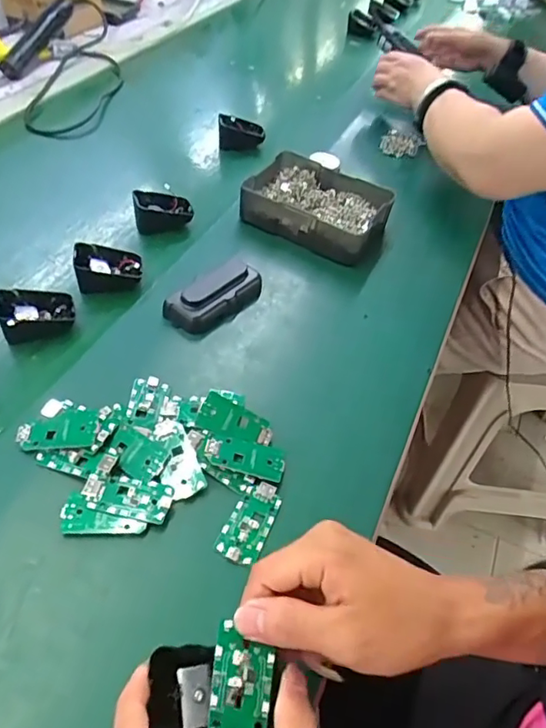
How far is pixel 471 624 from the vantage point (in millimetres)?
291

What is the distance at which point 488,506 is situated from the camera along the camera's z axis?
1.115m

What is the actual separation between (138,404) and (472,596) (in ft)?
0.955

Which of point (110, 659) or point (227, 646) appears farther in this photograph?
point (110, 659)

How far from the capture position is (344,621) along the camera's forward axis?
277 millimetres

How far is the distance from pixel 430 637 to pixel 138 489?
228mm

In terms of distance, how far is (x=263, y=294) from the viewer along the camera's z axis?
57.8 centimetres

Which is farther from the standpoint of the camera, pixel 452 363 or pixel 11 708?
pixel 452 363

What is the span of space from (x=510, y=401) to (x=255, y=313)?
22.96 inches

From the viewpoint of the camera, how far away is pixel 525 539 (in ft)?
3.903

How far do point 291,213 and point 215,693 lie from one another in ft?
1.618

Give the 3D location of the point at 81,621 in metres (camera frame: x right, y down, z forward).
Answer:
(-0.125, 0.168, 0.353)

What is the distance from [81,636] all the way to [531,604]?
274mm

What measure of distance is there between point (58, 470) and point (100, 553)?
0.245ft

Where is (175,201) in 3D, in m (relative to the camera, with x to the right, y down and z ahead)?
(-0.117, -0.195, 0.650)

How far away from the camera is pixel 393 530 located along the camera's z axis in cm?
117.0

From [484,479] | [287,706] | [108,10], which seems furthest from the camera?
[484,479]

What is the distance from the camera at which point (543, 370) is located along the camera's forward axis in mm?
874

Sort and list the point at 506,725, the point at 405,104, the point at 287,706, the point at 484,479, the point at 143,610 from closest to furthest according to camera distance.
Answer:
1. the point at 287,706
2. the point at 143,610
3. the point at 506,725
4. the point at 405,104
5. the point at 484,479

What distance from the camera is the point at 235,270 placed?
570 millimetres

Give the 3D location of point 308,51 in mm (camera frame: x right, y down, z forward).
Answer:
(99, -872, 1505)

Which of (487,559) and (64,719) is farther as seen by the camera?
(487,559)

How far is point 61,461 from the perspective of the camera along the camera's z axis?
1.373 ft
